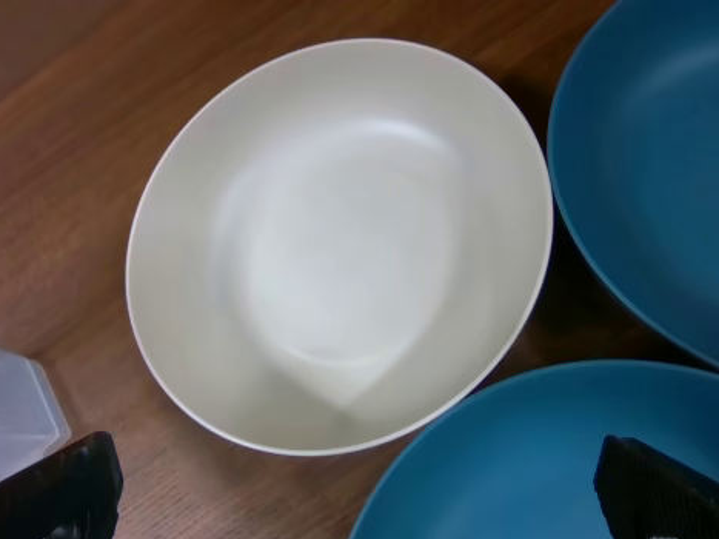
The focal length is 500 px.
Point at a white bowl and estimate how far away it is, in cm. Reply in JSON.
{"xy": [337, 245], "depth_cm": 27.4}
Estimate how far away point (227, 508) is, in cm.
24.4
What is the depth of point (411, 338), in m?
0.24
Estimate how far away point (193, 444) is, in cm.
25.9
